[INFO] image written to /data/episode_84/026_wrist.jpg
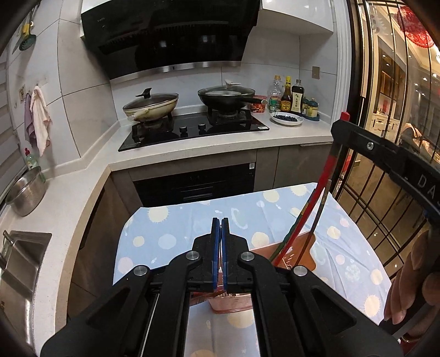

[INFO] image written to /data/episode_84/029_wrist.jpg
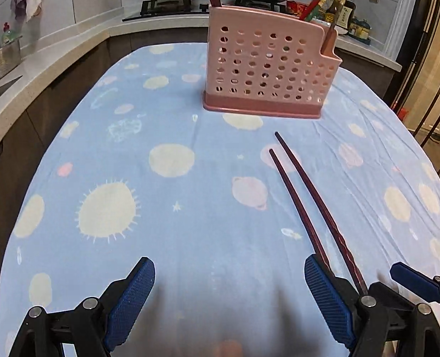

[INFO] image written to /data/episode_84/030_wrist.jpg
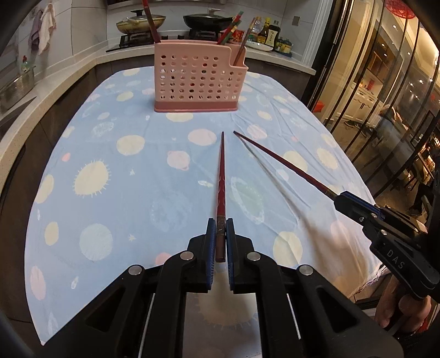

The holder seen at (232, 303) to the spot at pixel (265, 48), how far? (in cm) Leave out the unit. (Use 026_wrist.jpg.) 141
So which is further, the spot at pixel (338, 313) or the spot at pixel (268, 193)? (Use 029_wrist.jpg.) spot at pixel (268, 193)
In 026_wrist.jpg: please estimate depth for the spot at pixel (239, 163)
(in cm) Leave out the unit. 78
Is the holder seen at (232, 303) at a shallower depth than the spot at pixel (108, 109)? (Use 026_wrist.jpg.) Yes.
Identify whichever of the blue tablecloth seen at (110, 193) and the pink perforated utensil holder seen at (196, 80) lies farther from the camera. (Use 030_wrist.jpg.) pink perforated utensil holder
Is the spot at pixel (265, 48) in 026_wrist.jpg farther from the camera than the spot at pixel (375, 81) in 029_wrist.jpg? Yes.
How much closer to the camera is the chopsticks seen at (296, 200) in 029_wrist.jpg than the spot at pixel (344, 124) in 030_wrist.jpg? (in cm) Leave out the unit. 220
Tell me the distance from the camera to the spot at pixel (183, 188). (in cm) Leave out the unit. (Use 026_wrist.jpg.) 80
